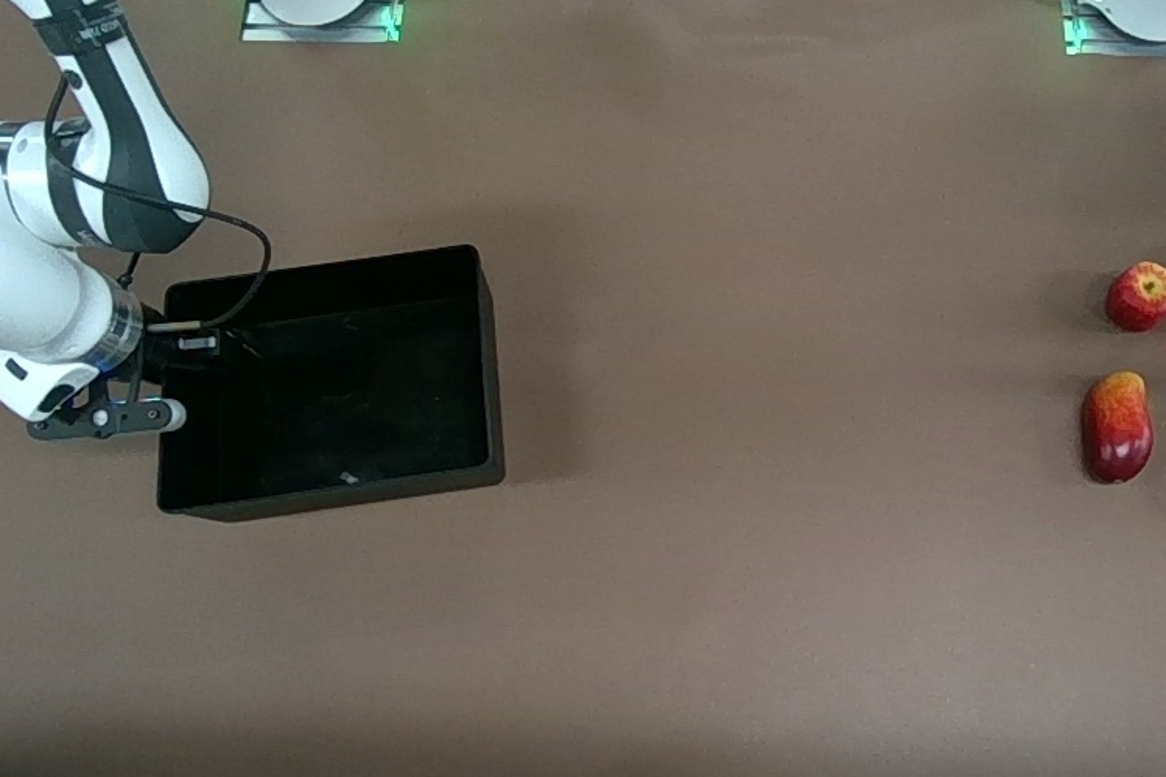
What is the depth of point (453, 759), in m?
0.987
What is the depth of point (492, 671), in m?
1.015
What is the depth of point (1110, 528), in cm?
106.0
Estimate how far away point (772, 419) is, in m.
1.102
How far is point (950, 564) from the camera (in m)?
1.051
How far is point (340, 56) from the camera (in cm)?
125.0
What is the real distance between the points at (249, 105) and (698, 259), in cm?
58.3
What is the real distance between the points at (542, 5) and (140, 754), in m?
0.951
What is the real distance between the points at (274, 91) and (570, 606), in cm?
73.1
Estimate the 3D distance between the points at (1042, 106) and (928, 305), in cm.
30.2
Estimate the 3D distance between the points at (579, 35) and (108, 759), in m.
0.941
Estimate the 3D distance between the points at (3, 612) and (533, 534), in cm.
54.0
